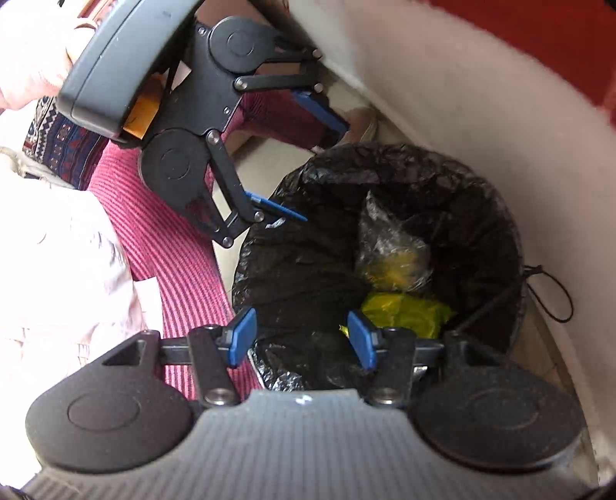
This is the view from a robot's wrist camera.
Is the distance from the camera to pixel (313, 407) greater than the distance to pixel (349, 179)? Write 1 for yes and 0 for no.
=> 0
What's the straight distance from pixel (181, 185) over to pixel (410, 182), in meters?
=> About 0.195 m.
Which one's further back, pixel (429, 282) or pixel (468, 356)?
=> The more distant is pixel (429, 282).
If you stretched a string from pixel (429, 282) straight to pixel (538, 231), how long would it be, in meters?
=> The distance is about 0.163 m.
What's the depth to pixel (181, 185), in meters?
=> Close to 0.141 m.
Does the gap between the lens and pixel (410, 182) exceed 0.34 m? Write 1 for yes and 0 for no.
=> 0
